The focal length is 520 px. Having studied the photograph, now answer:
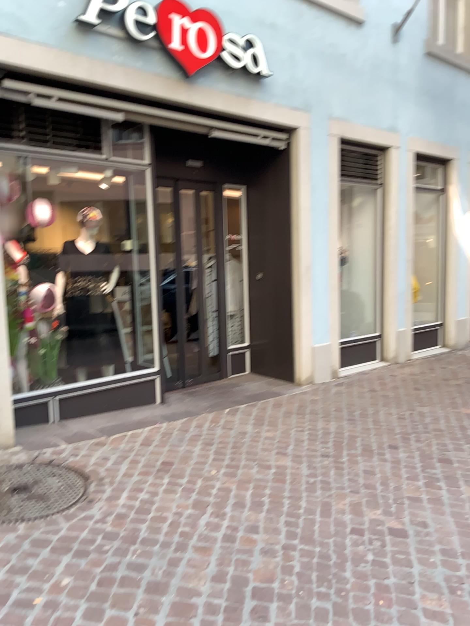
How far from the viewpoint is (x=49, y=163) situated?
400cm

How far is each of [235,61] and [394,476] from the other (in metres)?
3.63

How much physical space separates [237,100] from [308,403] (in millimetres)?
2803

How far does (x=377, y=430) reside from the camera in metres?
4.10

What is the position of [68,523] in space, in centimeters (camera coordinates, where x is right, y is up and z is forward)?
(-82, -104, 254)

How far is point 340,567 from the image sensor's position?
91.6 inches

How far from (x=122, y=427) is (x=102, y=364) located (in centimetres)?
89

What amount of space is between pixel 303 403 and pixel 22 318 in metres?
2.58

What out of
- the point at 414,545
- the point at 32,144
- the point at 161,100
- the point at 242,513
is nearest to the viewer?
the point at 414,545

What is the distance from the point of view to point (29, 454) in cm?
334

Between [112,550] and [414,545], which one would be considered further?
[414,545]

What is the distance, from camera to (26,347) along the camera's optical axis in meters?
4.49

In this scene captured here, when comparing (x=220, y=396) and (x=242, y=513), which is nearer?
(x=242, y=513)

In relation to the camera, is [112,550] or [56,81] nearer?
[112,550]

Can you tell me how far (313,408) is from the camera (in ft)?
15.1

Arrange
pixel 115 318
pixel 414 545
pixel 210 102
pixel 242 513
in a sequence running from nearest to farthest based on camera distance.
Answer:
pixel 414 545 → pixel 242 513 → pixel 210 102 → pixel 115 318

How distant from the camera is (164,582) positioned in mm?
2148

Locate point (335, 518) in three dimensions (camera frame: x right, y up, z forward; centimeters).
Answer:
(52, -109, 273)

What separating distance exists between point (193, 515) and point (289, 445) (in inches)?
47.6

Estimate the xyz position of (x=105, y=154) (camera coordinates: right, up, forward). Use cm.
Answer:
(-109, 132, 436)

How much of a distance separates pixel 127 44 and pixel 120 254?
179cm

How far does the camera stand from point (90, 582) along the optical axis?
2.12 meters

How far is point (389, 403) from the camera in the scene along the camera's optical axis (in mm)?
4801
